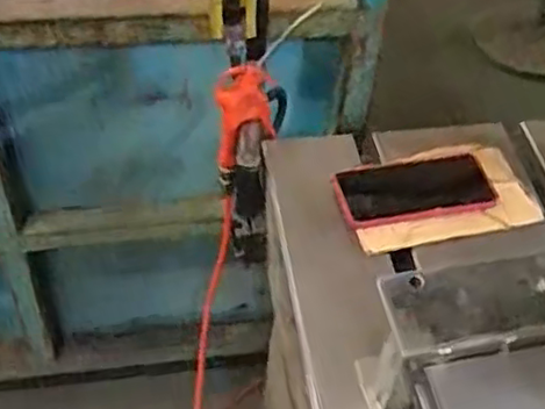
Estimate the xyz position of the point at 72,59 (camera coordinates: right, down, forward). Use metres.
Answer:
(-0.281, -0.203, 1.085)

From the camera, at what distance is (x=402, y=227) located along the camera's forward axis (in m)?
0.806

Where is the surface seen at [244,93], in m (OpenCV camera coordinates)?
(-0.032, -0.127, 0.888)

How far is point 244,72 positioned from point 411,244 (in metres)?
0.263

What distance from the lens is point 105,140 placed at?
1.262m

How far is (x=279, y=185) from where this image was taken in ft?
2.876

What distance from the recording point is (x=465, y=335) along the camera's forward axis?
0.585m

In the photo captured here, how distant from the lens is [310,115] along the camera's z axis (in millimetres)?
1286

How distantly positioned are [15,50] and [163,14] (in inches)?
8.35

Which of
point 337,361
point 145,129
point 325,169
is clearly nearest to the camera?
point 337,361

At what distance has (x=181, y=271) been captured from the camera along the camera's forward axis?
5.019 feet

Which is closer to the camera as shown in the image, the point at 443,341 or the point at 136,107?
the point at 443,341

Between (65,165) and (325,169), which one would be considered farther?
(65,165)

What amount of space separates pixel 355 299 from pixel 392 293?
0.190 metres

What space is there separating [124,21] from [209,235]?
0.510 meters

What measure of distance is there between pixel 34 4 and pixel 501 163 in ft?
2.024

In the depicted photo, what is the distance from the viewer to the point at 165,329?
1720 mm

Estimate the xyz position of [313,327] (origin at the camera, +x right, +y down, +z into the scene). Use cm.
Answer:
(4.3, 12.8, 81.5)

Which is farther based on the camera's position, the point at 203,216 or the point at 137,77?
the point at 203,216

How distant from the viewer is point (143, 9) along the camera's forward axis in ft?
3.331

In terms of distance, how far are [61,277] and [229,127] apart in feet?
2.475

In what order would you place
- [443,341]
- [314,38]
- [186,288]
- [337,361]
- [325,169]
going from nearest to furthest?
[443,341], [337,361], [325,169], [314,38], [186,288]

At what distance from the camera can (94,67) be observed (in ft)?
3.643
